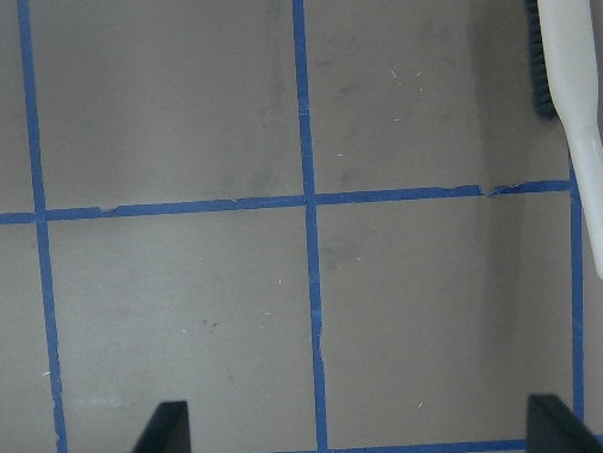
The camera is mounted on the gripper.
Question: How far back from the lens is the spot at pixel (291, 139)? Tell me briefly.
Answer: Roughly 490 mm.

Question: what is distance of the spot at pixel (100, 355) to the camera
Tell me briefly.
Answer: Somewhere near 518 mm.

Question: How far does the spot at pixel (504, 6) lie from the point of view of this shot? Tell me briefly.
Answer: 471 mm from the camera.

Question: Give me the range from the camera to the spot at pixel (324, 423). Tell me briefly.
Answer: Roughly 520 mm from the viewpoint.

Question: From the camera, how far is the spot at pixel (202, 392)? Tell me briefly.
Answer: Somewhere near 519 mm.

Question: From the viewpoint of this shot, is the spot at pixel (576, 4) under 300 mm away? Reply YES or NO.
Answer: NO

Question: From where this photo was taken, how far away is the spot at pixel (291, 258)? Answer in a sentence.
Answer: I'd estimate 502 mm.

